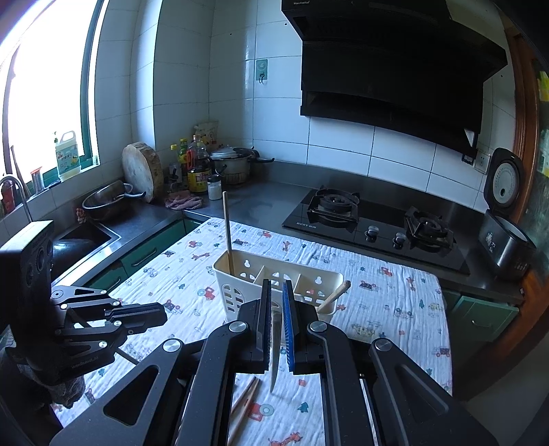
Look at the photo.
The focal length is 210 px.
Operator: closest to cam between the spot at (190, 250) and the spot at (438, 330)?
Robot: the spot at (438, 330)
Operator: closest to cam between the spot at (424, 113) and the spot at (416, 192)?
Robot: the spot at (424, 113)
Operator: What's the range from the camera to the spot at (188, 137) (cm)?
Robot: 106.4cm
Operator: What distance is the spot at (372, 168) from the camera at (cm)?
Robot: 93.9cm
